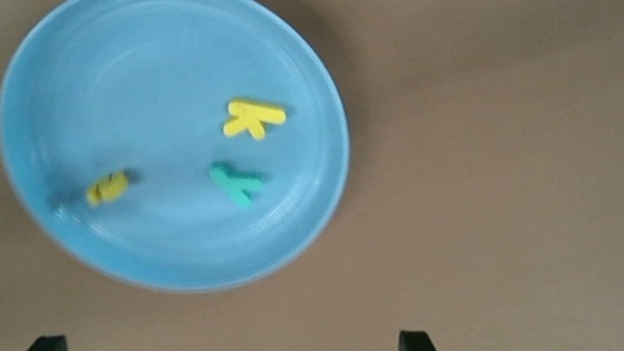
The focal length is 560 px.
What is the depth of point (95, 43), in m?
0.302
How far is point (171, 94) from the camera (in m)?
0.319
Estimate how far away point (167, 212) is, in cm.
35.5
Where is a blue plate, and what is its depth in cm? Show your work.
Location: (121, 84)
Opposite edges: (52, 12), (295, 255)
Size in the image = √((295 - 52)² + (255 - 12)²) = 344 px
Real size ≈ 19.7 cm
Distance = focal length × real size / size in the image = 560 × 19.7 / 344 = 32.1 cm
